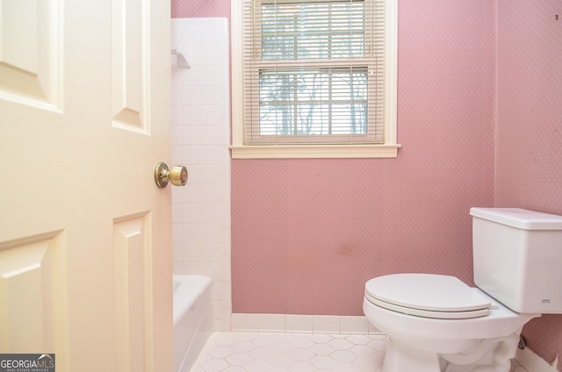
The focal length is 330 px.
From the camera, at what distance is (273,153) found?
6.04ft

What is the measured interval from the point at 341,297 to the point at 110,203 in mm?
1534

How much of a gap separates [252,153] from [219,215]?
15.7 inches

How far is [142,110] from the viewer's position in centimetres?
70

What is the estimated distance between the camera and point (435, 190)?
1789 mm

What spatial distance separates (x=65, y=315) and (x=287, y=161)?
1.45 meters

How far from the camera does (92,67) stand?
532 mm

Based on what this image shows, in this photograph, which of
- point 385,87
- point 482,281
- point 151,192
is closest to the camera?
point 151,192

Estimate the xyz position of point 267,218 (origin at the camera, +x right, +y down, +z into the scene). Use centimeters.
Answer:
(-8, 18, 186)

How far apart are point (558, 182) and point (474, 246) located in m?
0.41

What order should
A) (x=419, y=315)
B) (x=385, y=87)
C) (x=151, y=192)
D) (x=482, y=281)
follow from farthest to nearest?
(x=385, y=87), (x=482, y=281), (x=419, y=315), (x=151, y=192)

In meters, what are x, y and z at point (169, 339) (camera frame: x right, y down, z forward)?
(-0.28, 0.39, 0.84)

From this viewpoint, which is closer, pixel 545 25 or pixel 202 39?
pixel 545 25

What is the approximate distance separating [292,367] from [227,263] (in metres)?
0.63

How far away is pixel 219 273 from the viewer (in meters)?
1.88

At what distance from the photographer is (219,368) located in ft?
4.98

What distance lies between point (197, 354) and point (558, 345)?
60.1 inches

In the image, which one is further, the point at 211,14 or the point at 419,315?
the point at 211,14

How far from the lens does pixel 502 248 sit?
4.26 ft

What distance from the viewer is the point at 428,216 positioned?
5.89ft

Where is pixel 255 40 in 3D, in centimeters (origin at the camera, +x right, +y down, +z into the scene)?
(-14, -81, 185)

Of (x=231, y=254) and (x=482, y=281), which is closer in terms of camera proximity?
(x=482, y=281)

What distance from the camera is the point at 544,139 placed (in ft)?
4.46
